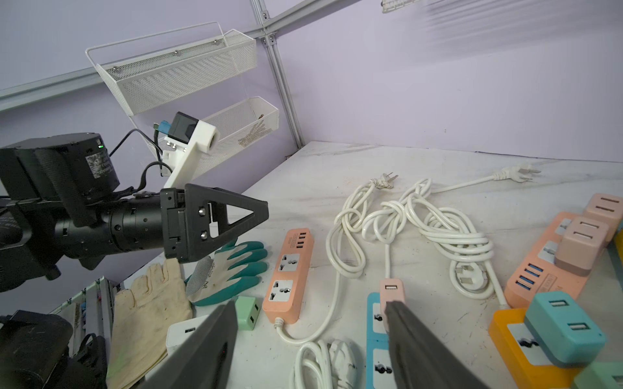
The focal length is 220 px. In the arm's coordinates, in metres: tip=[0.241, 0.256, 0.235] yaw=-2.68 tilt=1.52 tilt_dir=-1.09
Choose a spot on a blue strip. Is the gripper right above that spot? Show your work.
Blue strip: pixel (374, 336)
Spot straight below the gripper: below the image
Gap right in the image ≈ 0.025 m
Gap up in the image ≈ 0.085 m
Image right, in the arm's axes = (cos(yaw), sin(yaw)) = (cos(-2.68), sin(-2.68)) = (-0.895, -0.445)
Image up, in the arm's axes = (-sin(yaw), cos(yaw)) = (0.445, -0.895)
Move = gap right · image right + gap up · image up = 0.025 · (-0.895, -0.445) + 0.085 · (0.445, -0.895) = (0.015, -0.087) m
Goal = tip + move = (0.241, 0.256) + (0.015, -0.087) = (0.256, 0.169) m
Distance to move = √(0.015² + (-0.087)²) = 0.088 m
Lined up (within 0.02 m)? 0.088 ≥ 0.02, so no
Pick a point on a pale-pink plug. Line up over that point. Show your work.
Pale-pink plug: pixel (391, 290)
Spot straight below the gripper: below the image
Gap right in the image ≈ 0.058 m
Gap up in the image ≈ 0.124 m
Image right, in the arm's axes = (cos(yaw), sin(yaw)) = (cos(-2.68), sin(-2.68)) = (-0.895, -0.445)
Image up, in the arm's axes = (-sin(yaw), cos(yaw)) = (0.445, -0.895)
Move = gap right · image right + gap up · image up = 0.058 · (-0.895, -0.445) + 0.124 · (0.445, -0.895) = (0.003, -0.137) m
Goal = tip + move = (0.241, 0.256) + (0.003, -0.137) = (0.244, 0.119) m
Distance to move = √(0.003² + (-0.137)²) = 0.137 m
Already lined up (within 0.02 m)? 0.137 ≥ 0.02, so no
